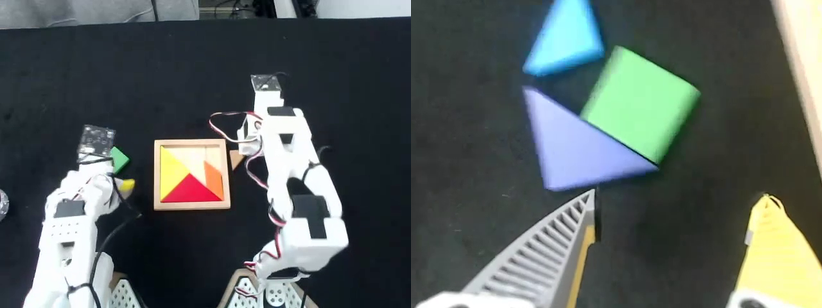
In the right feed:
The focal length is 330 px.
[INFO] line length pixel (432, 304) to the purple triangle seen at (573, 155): 3.0 in
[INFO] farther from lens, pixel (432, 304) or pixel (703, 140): pixel (703, 140)
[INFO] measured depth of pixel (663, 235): 5.5 in
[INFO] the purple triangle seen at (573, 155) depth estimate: 5.5 in
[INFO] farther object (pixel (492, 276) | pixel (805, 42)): pixel (805, 42)
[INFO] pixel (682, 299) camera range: 5.3 in
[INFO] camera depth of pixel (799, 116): 5.3 in
